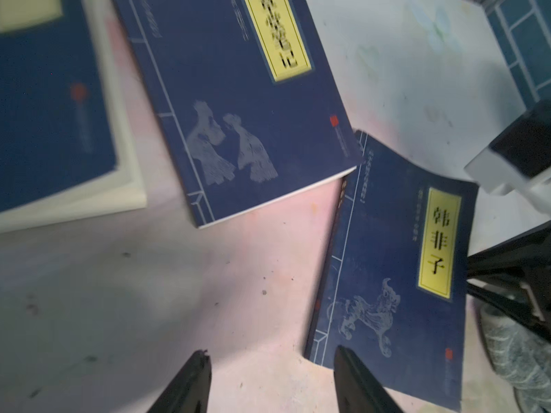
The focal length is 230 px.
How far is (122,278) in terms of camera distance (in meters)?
0.118

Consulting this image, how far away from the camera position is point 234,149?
0.156 m

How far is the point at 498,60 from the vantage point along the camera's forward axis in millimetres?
438

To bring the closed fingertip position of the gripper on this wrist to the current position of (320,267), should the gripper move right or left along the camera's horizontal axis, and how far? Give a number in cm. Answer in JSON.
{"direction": "right", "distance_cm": 3.5}

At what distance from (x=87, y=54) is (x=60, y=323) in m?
0.116

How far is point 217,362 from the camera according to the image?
0.411ft

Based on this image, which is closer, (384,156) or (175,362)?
(175,362)

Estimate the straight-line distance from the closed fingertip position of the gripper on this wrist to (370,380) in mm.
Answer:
39

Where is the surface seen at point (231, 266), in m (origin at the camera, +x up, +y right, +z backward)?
(-0.036, -0.028, -0.143)

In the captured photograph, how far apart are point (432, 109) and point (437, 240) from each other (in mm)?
161

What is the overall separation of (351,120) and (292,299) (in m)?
0.162

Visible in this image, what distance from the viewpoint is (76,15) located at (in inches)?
4.34

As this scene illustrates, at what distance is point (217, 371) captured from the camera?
0.124 metres

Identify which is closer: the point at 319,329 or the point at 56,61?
the point at 56,61

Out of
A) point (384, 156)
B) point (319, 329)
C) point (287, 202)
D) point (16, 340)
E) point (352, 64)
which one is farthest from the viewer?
point (352, 64)

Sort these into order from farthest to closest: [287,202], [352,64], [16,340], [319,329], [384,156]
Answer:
[352,64] > [384,156] > [287,202] > [319,329] > [16,340]

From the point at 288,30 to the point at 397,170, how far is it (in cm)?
14.4

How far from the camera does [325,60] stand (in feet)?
0.605

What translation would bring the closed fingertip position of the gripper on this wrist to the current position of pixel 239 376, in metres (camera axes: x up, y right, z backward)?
(-0.035, -0.020, -0.036)

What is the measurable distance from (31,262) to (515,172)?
0.874ft

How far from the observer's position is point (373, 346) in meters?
0.161

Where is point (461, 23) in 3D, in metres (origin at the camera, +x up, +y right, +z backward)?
(0.278, 0.303, -0.402)

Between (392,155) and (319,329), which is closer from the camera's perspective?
(319,329)

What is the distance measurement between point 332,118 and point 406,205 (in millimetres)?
101

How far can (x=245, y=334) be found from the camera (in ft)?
0.444

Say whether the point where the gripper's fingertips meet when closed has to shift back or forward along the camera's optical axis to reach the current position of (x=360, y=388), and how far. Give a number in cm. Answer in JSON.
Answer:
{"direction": "back", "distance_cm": 2.6}

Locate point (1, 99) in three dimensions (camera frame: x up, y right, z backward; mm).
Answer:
(43, -117, -100)
